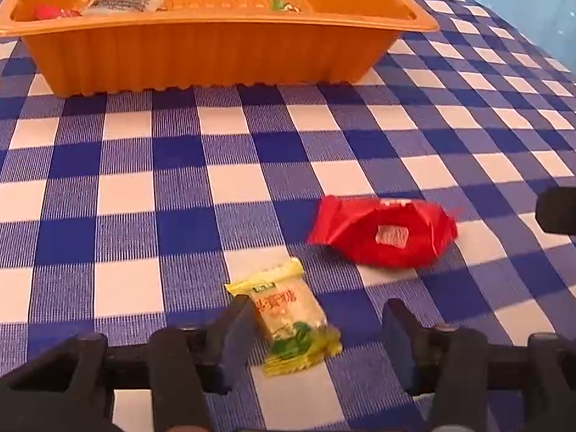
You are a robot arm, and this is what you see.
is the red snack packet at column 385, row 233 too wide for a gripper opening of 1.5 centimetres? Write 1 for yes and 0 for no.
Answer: 1
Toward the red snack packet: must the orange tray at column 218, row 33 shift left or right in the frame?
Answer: right
